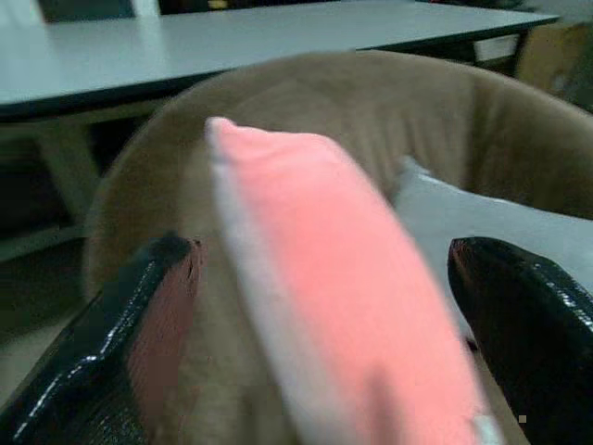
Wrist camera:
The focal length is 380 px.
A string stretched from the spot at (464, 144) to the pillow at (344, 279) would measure 18.0 inches.
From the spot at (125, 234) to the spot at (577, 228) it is 22.1 inches.
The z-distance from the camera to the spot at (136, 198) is 14.9 inches.
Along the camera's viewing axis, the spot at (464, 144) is 24.8 inches out.
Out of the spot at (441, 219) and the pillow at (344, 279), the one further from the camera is the spot at (441, 219).
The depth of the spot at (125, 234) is 14.0 inches.
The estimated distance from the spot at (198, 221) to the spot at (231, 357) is 5.4 inches.
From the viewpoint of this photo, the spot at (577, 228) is 19.9 inches away.
